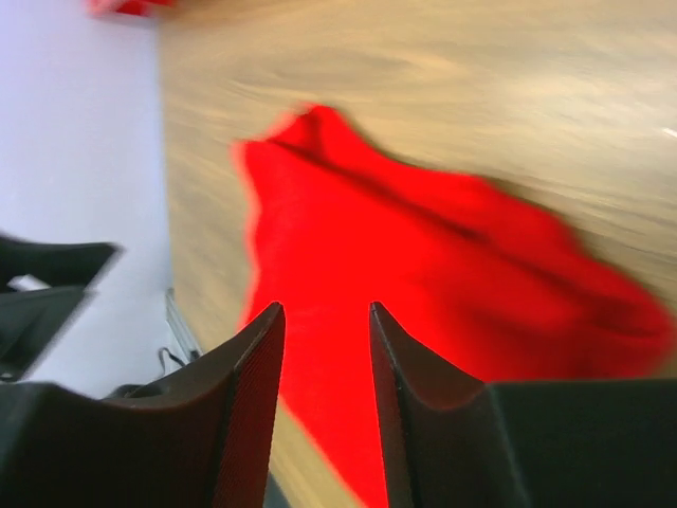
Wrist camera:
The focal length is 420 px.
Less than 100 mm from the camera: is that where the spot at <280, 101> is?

No.

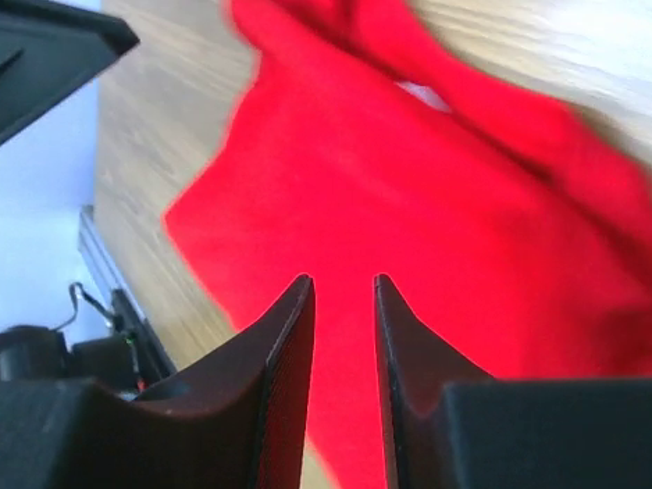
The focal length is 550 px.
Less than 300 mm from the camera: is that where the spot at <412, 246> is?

Yes.

